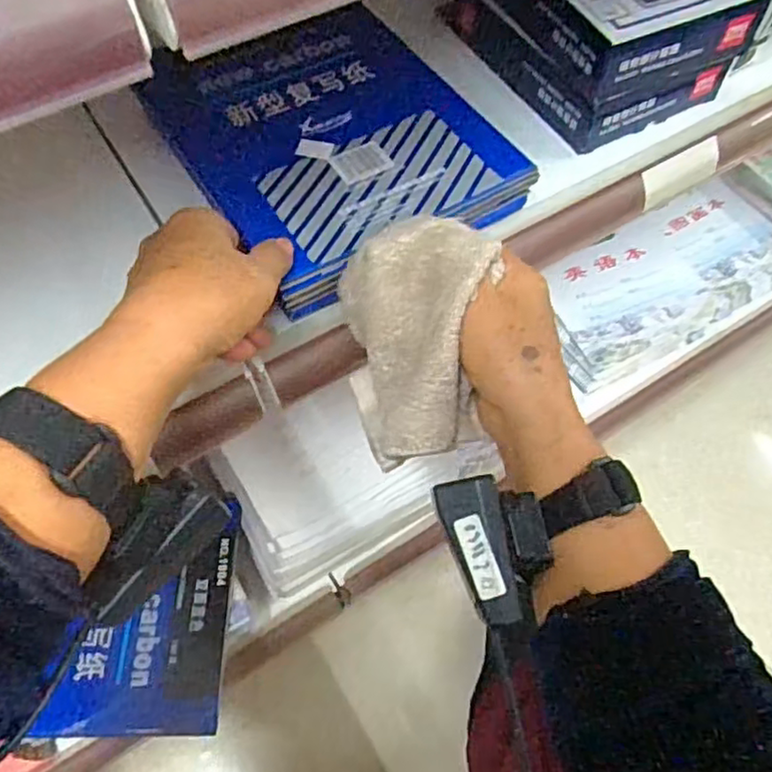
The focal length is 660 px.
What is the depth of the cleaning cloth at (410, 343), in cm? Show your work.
Opposite edges: (420, 217), (420, 457)
Physical size ~ 13.6 cm
Size in pixels = 457 - 217 = 240 px
Distance = focal length * physical size / size in pixels = 660 * 13.6 / 240 = 37.4 cm
